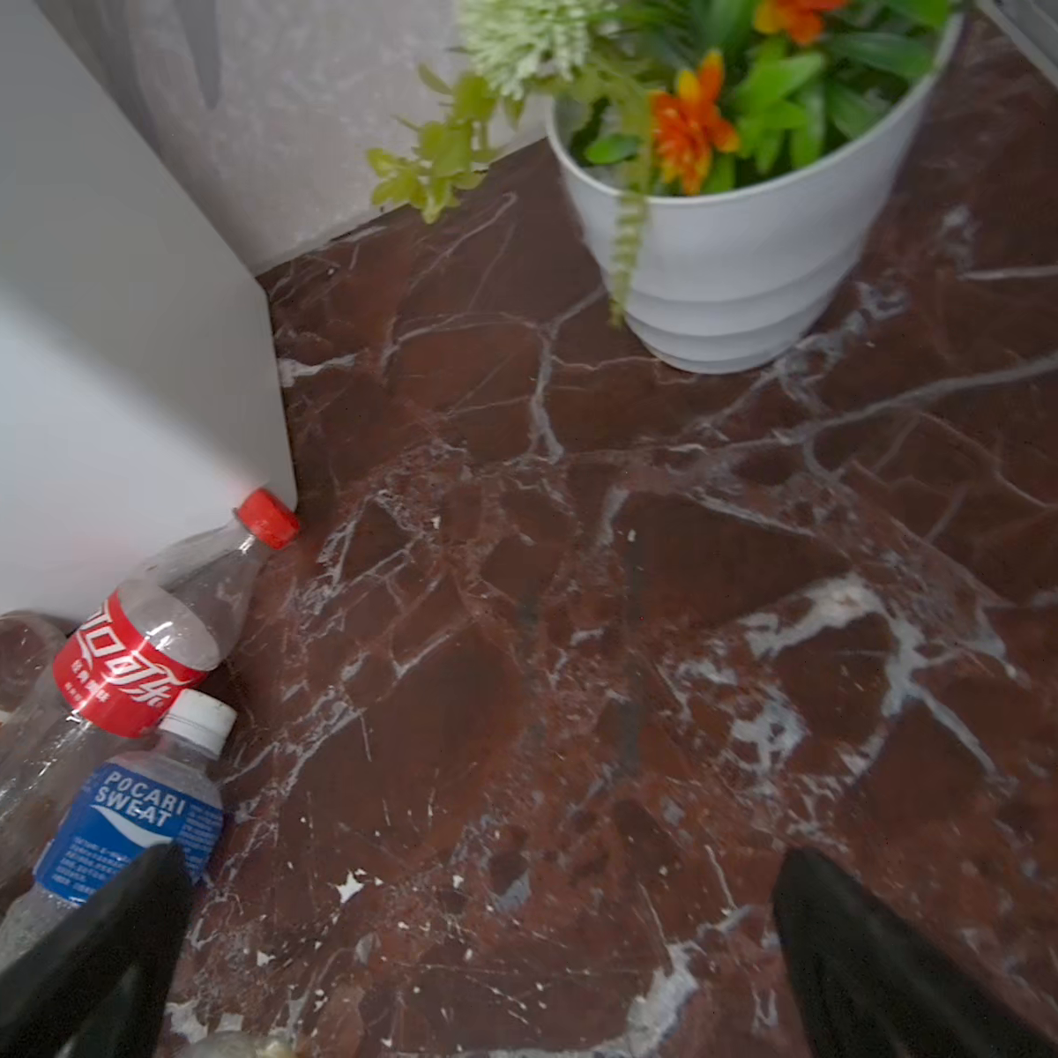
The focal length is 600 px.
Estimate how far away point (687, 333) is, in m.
0.256
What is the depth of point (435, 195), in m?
0.279
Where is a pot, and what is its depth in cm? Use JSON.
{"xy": [745, 262], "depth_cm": 20.8}
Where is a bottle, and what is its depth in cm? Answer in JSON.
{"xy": [163, 629], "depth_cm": 28.8}
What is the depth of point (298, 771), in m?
0.294
